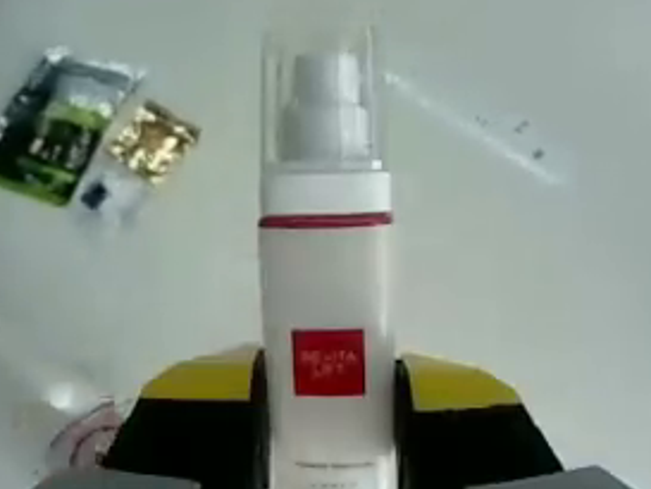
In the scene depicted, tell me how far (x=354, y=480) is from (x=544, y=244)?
342 mm

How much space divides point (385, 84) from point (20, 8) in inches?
16.77

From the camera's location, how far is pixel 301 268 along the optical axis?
102 millimetres

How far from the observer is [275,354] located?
0.106 m

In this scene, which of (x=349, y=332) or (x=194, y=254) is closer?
(x=349, y=332)

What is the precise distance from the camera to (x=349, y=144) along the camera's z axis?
10.1 centimetres

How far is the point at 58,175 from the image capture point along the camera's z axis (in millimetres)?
368

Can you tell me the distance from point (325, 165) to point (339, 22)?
1.479ft

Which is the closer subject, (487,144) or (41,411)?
(41,411)

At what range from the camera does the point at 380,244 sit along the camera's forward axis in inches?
4.03

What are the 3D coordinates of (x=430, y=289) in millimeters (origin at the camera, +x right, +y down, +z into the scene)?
(76, 35, 367)

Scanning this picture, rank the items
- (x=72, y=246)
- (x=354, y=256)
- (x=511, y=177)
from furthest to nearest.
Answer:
(x=511, y=177) → (x=72, y=246) → (x=354, y=256)

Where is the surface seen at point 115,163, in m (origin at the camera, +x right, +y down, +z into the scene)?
(-0.170, -0.060, 0.382)

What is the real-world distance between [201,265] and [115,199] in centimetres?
8.9

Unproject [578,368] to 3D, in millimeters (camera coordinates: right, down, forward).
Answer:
(188, 103, 346)

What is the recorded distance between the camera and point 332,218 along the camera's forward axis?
101mm

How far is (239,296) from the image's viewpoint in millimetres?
347

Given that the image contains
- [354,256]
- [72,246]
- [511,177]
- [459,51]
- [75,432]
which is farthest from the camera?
[459,51]

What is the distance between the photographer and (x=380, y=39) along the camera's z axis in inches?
19.40

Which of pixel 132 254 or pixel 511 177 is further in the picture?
pixel 511 177

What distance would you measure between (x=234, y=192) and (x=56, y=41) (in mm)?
268

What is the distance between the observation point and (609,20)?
588 mm

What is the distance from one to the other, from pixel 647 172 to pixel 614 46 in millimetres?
221
